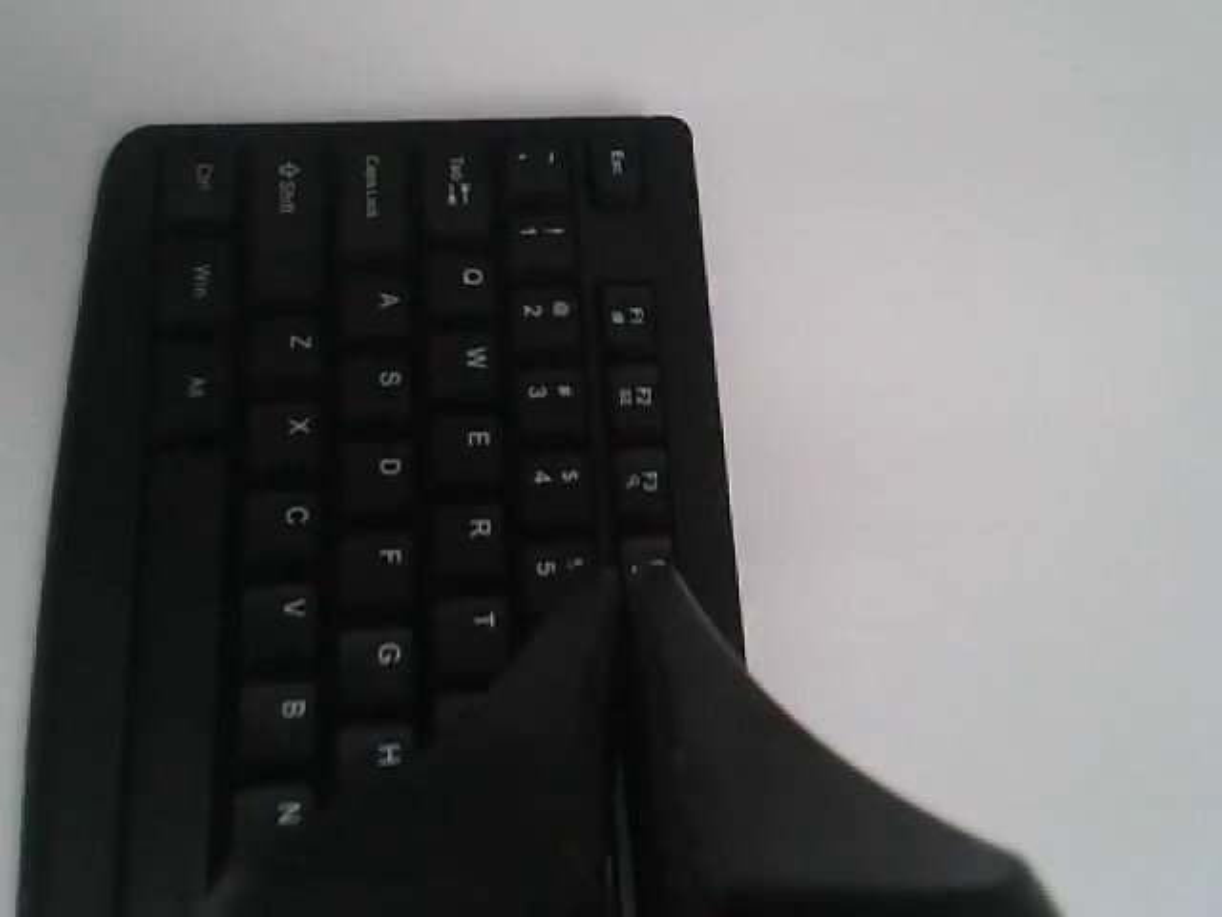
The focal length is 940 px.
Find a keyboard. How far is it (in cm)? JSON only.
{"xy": [382, 480], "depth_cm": 20.5}
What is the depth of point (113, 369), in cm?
21.0
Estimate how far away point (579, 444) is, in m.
0.212
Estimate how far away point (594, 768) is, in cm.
7.1
